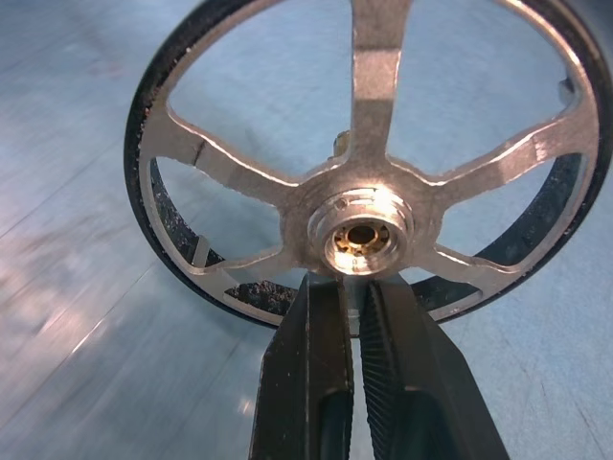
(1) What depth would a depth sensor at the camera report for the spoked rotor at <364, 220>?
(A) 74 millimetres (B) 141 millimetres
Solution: A
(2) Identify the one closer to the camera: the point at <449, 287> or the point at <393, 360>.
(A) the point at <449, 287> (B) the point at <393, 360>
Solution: B
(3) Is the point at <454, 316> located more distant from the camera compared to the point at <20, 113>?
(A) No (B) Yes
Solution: A
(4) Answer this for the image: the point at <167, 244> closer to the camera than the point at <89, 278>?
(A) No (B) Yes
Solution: B
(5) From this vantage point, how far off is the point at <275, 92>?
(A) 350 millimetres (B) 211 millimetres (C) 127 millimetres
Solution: B
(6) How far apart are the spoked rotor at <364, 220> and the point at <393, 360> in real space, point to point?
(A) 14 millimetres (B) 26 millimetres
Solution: B
